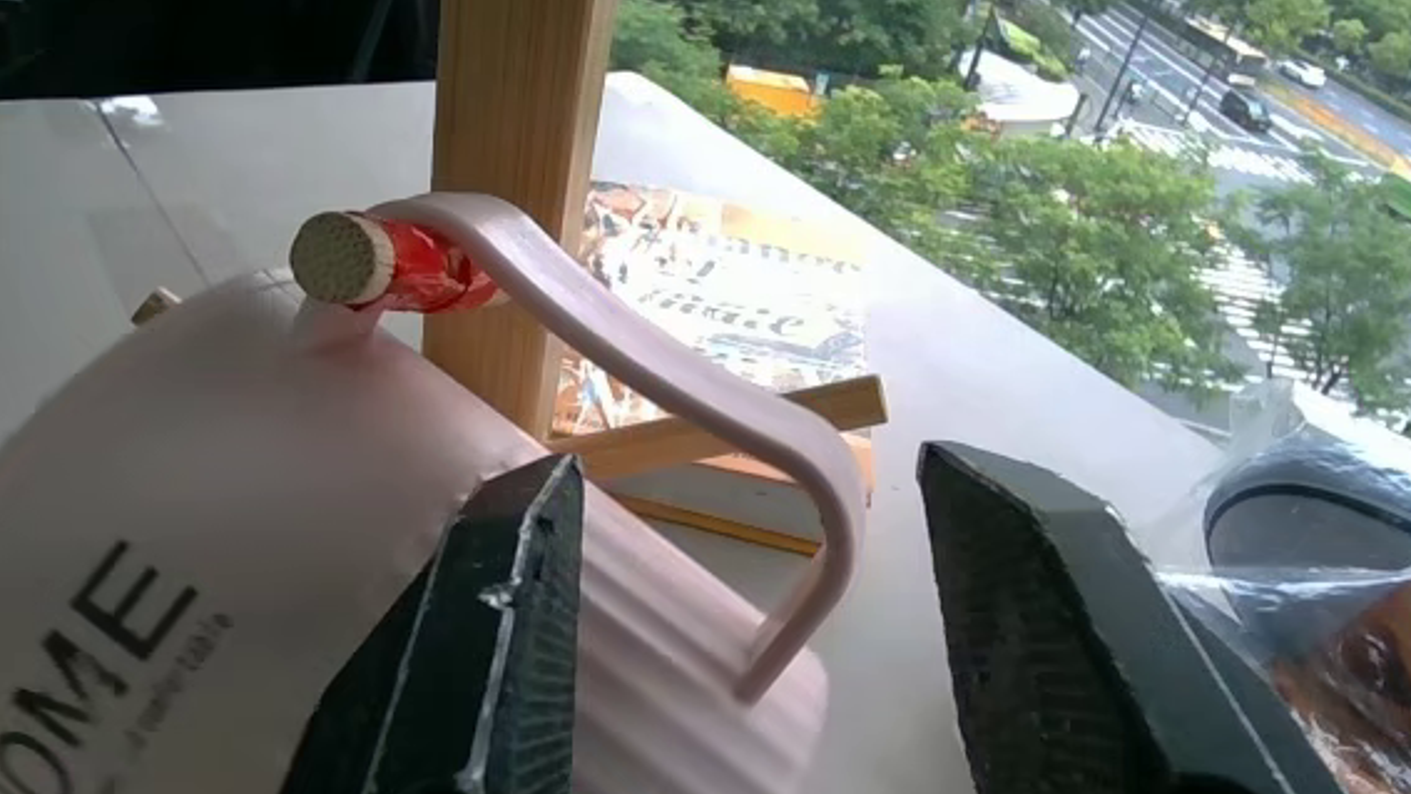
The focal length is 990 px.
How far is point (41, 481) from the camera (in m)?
0.113
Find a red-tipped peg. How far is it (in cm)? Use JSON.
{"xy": [386, 260], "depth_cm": 12.4}
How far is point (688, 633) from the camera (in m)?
0.137
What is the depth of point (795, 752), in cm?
13.8
